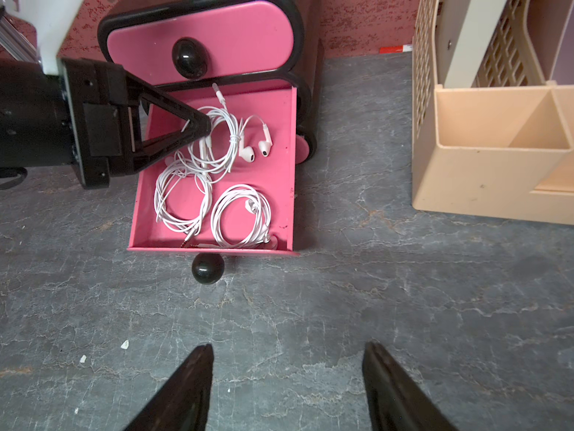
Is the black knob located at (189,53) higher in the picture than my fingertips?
Yes.
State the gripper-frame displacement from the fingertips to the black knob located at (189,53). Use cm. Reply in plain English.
Approximately 8.2 centimetres to the left, 10.9 centimetres up and 18.2 centimetres forward.
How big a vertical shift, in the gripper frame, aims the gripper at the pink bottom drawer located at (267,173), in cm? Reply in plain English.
About 0.7 centimetres up.
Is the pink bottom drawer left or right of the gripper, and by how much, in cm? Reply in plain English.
That's 1.9 centimetres to the left.
